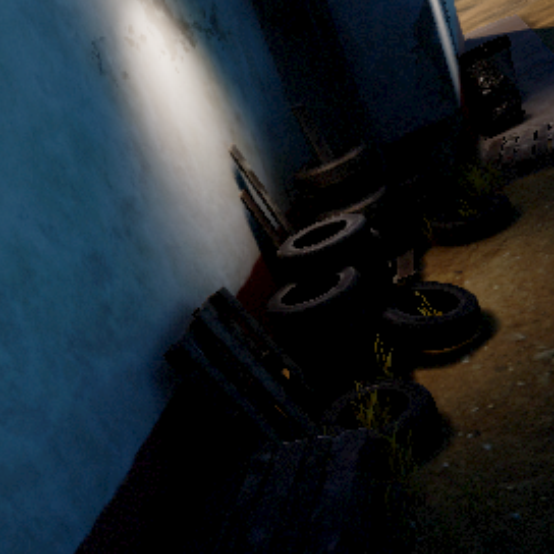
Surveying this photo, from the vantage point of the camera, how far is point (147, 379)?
3484mm

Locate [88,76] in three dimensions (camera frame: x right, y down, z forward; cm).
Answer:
(-113, -115, 390)

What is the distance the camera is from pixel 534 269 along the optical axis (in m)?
5.27

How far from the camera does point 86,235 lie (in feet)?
11.1

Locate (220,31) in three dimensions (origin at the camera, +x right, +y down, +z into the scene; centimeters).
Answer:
(-59, -218, 637)

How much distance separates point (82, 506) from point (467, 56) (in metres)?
9.50

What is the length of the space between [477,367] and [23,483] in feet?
9.88

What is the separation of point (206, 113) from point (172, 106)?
24.5 inches

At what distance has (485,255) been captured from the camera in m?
5.96

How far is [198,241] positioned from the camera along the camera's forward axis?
15.1ft

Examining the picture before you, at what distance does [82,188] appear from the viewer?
348cm

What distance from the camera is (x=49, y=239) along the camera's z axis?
10.1 ft

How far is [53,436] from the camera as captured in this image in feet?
8.73

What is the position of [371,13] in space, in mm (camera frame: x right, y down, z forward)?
(865, -2624, 7475)

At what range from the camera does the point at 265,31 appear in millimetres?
7715
